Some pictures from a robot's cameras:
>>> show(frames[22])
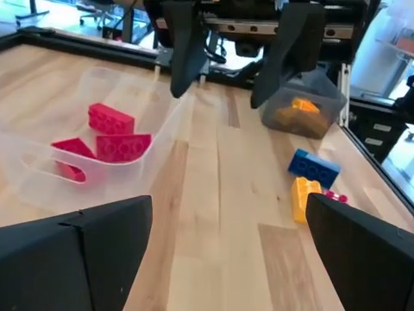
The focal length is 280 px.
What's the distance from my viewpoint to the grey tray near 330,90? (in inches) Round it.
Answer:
22 inches
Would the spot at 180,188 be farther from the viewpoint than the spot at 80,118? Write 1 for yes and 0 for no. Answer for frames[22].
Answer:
0
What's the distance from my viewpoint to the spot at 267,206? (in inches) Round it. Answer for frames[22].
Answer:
13 inches
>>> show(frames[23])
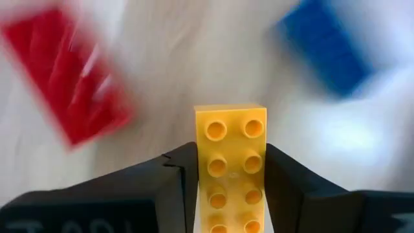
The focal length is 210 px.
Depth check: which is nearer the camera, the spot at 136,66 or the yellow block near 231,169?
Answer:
the yellow block near 231,169
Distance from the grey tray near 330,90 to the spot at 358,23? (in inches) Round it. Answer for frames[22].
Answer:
16 inches
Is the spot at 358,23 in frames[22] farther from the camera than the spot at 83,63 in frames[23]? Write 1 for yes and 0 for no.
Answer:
1
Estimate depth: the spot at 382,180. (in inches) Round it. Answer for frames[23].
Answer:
6 inches
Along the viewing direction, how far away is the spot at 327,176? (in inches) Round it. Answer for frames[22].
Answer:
15 inches
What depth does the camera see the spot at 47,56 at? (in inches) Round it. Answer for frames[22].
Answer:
23 inches
